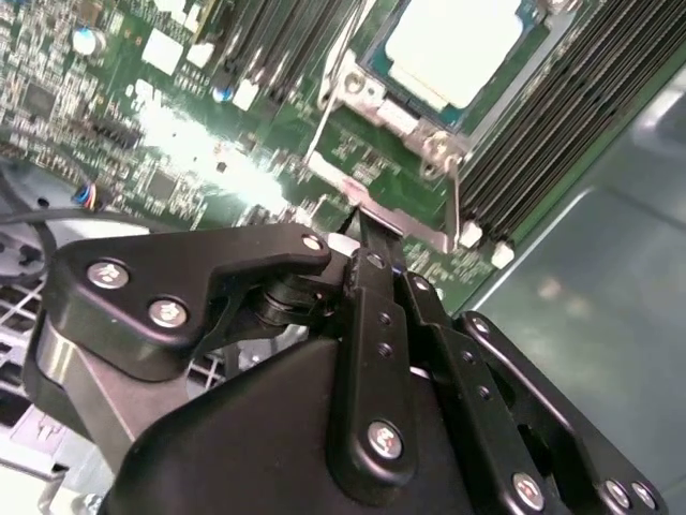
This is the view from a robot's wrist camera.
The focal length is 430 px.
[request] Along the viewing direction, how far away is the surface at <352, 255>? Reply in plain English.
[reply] I'd estimate 13.2 cm.
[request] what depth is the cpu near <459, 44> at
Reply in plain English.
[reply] I'd estimate 16.8 cm.
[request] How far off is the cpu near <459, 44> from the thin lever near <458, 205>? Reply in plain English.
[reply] My estimate is 6.9 cm.
